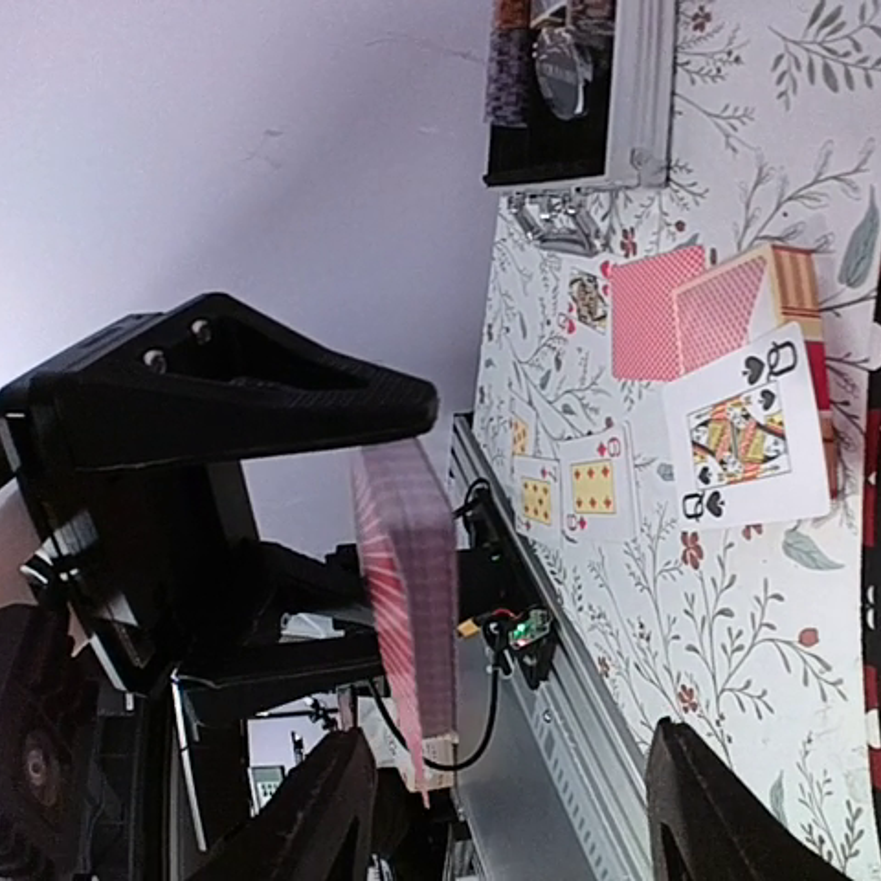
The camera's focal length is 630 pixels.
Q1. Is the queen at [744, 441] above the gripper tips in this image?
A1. Yes

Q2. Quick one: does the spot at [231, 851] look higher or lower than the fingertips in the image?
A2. Lower

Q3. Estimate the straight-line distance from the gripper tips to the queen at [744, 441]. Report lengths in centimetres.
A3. About 15.6 cm

